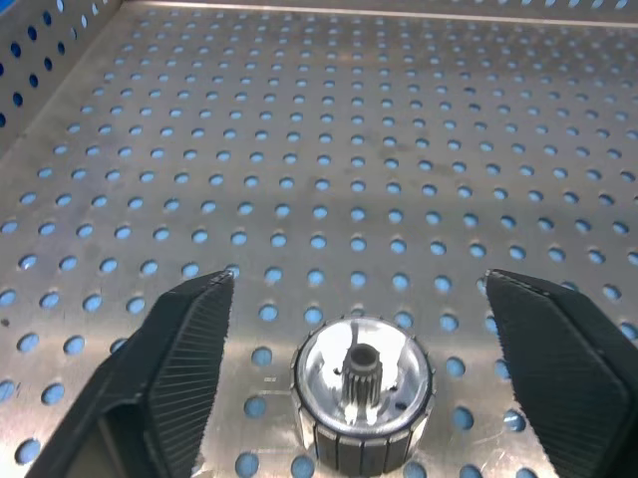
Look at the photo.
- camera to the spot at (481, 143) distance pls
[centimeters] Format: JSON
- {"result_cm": 25.1}
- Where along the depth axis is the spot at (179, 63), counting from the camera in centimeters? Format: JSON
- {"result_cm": 29.5}
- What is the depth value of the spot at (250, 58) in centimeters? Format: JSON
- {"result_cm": 30.0}
